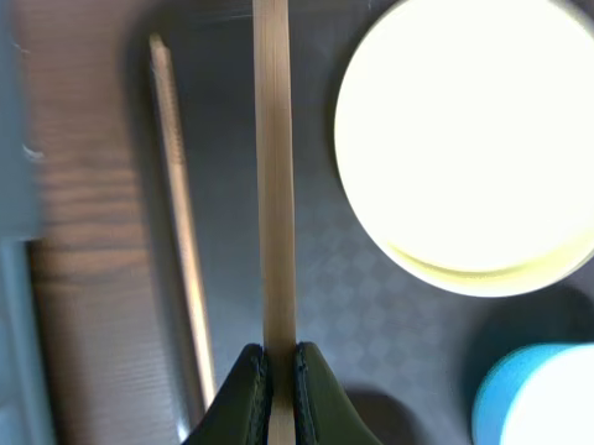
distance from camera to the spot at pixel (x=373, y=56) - 9.5 inches.
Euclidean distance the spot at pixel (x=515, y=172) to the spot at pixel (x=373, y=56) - 4.6 inches.
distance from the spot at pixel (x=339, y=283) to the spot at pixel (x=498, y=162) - 5.0 inches.
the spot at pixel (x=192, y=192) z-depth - 9.4 inches.
